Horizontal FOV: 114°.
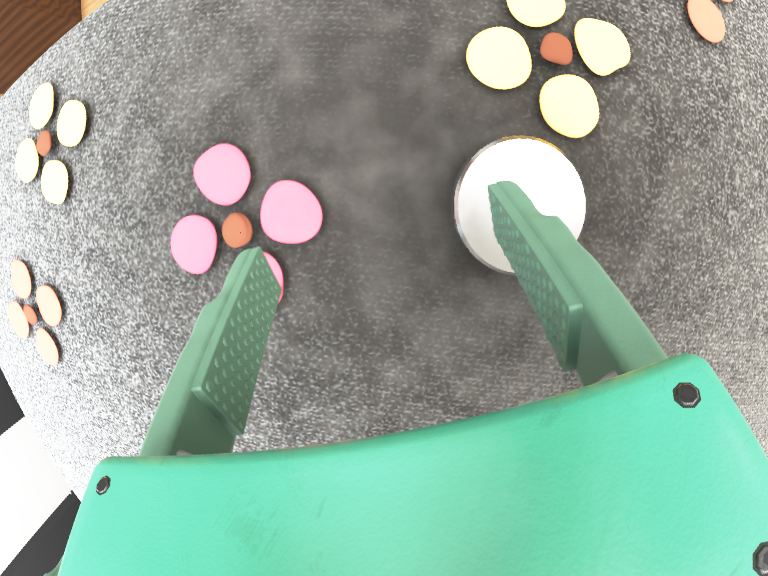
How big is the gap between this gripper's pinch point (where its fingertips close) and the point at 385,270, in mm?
183

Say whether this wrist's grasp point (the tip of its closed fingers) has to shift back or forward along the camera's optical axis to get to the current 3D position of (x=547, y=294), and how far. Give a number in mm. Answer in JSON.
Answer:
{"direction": "back", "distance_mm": 58}

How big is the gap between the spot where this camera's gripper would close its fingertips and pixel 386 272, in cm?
18.3

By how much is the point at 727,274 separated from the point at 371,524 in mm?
461

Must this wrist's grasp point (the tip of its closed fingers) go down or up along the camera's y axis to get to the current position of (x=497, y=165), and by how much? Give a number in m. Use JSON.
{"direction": "up", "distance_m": 0.067}

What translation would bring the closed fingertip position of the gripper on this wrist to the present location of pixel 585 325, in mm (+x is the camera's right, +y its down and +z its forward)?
(46, 28, -71)

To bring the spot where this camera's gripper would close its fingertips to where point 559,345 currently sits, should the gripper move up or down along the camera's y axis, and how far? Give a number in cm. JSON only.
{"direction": "down", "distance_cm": 3.4}

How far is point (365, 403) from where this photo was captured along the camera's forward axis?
1.207 feet

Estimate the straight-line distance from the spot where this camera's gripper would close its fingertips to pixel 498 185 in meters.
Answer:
0.049

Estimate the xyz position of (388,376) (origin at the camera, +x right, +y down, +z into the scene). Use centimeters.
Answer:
(0.4, 8.3, 35.7)

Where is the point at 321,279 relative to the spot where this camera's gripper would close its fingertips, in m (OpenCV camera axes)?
(-0.052, 0.012, 0.189)

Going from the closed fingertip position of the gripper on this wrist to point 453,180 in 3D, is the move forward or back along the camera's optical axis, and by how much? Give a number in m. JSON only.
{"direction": "forward", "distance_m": 0.157}

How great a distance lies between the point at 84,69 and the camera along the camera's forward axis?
0.282 meters

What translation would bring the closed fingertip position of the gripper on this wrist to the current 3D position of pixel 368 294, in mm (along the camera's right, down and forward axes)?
(-11, 26, 190)

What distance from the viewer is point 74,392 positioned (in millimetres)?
406

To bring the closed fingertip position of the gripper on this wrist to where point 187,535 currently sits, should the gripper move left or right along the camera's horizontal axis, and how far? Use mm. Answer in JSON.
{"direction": "left", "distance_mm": 25}

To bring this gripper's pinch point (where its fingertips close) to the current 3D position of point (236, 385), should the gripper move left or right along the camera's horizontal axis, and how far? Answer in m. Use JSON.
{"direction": "left", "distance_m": 0.039}

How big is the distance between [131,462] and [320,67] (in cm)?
31.1

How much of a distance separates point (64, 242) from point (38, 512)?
1.505 metres

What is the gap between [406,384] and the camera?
1.177 feet
